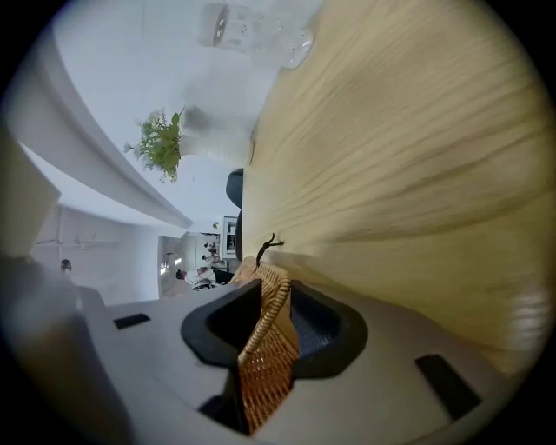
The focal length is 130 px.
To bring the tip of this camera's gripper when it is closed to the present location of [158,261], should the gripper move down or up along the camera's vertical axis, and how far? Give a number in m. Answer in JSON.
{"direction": "down", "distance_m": 0.901}

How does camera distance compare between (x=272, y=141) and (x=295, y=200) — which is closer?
(x=295, y=200)

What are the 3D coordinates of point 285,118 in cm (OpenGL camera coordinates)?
(1.3, 14.6, -16.7)

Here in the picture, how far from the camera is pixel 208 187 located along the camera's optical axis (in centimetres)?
79.2

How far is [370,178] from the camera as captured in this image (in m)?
0.065

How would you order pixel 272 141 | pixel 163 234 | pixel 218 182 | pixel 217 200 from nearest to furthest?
pixel 272 141, pixel 218 182, pixel 217 200, pixel 163 234

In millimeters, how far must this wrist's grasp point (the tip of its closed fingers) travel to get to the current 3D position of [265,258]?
123

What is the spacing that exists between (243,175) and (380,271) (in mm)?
502

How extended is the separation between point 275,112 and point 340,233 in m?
0.239

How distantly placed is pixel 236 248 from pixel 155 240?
257.8cm

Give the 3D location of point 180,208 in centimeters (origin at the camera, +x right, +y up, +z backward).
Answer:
(-114.0, 11.2, -134.3)

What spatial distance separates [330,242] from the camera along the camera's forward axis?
0.094m

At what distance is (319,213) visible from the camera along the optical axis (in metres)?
0.106

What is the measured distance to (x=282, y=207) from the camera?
170 mm

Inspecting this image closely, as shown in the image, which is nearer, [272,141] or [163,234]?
[272,141]

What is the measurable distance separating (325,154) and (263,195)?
0.159 metres

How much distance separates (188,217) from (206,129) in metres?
2.124

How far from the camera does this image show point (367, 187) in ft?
0.219

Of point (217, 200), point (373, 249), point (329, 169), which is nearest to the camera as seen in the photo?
point (373, 249)

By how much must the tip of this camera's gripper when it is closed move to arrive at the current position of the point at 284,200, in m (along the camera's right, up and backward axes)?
(0.017, 0.075, -0.059)

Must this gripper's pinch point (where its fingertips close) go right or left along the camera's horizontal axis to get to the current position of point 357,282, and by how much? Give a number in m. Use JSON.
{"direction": "right", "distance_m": 0.058}

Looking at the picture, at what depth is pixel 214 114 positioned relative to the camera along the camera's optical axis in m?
0.291

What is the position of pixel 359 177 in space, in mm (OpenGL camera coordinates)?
(51, 25, -72)

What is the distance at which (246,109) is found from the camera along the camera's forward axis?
0.292 meters

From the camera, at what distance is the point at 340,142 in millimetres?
83

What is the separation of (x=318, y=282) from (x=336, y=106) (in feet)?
0.485

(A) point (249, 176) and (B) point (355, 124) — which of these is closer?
(B) point (355, 124)
